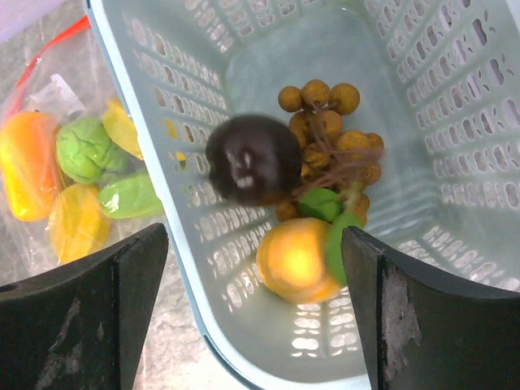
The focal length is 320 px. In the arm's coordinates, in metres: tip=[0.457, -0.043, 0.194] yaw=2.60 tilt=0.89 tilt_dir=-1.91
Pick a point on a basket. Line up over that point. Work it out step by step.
Basket: at (434, 69)
Spot straight below the gripper: (290, 214)
Offset right in the picture ≈ 0.099 m
Offset up in the picture ≈ 0.101 m
Picture right, in the arm's axes = (cos(yaw), sin(yaw)) = (cos(2.60), sin(2.60)) = (-0.857, 0.516)
Picture up, in the arm's axes = (-sin(yaw), cos(yaw)) = (-0.516, -0.857)
Move = offset right × picture right + offset up × picture up = 0.099 × (-0.857, 0.516) + 0.101 × (-0.516, -0.857) = (-0.137, -0.035) m
Goal = tip + move = (0.457, -0.043) + (-0.137, -0.035) = (0.320, -0.078) m
Length of the move = √((-0.137)² + (-0.035)²) = 0.141 m
Lined up before the move (within 0.02 m)? 0.141 ≥ 0.02, so no
